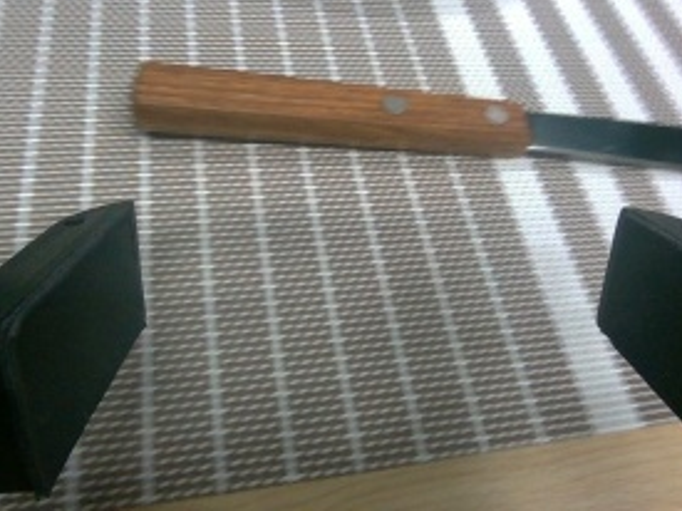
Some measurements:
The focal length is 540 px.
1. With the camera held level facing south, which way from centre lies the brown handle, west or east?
east
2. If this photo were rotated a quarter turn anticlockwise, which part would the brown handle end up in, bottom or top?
bottom
